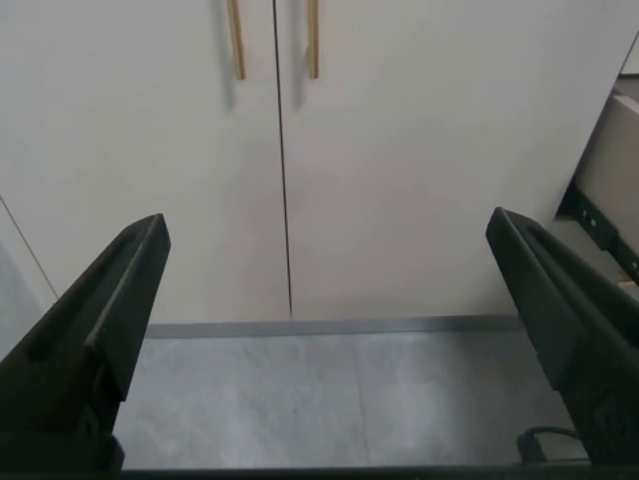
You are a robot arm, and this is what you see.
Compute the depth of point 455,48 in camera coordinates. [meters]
roughly 0.486 meters
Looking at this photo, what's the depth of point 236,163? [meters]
roughly 0.563 meters
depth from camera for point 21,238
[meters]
roughly 0.619 meters
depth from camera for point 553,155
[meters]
roughly 0.583 meters
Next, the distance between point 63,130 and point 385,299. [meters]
roughly 0.539 meters
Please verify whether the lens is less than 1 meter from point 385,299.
yes
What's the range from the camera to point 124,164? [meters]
roughly 0.554 meters
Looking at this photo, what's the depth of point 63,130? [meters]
roughly 0.518 meters
